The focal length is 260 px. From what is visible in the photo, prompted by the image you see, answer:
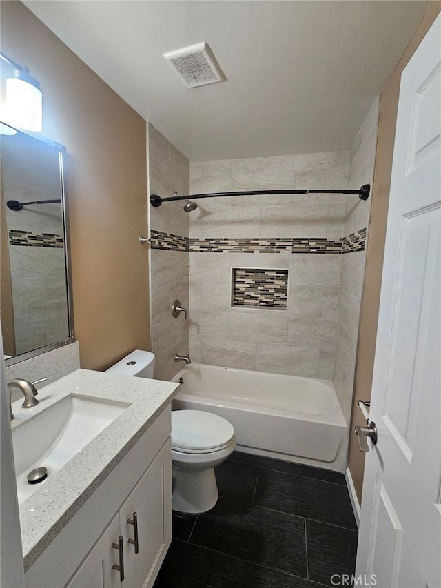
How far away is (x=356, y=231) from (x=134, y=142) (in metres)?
1.66

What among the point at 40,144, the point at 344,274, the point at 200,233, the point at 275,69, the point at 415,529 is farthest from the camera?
the point at 200,233

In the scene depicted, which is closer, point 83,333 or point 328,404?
point 83,333

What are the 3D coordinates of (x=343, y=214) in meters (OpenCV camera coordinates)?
(1.08, -0.69, 2.26)

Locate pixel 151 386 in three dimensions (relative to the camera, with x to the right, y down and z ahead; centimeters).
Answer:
(-30, 40, 113)

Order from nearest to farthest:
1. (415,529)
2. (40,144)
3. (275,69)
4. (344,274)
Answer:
(415,529) < (40,144) < (275,69) < (344,274)

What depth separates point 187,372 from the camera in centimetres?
259

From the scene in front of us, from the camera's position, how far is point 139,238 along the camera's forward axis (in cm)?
178

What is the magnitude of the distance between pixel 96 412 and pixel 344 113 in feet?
7.12

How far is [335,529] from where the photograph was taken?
142 centimetres

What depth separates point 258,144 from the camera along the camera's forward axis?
2.11 m

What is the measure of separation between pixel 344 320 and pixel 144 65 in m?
2.06

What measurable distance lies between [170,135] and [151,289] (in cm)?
120

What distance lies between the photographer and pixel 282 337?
2510mm

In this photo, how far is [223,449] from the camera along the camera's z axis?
4.76 feet

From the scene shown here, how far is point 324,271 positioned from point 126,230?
1712 mm

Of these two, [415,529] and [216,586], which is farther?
[216,586]

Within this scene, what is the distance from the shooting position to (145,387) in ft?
3.69

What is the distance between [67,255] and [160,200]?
91cm

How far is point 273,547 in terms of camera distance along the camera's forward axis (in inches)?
52.1

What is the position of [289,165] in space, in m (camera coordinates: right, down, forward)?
(0.62, -1.16, 2.32)

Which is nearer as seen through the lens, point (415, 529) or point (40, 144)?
point (415, 529)

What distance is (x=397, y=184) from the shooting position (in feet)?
2.42
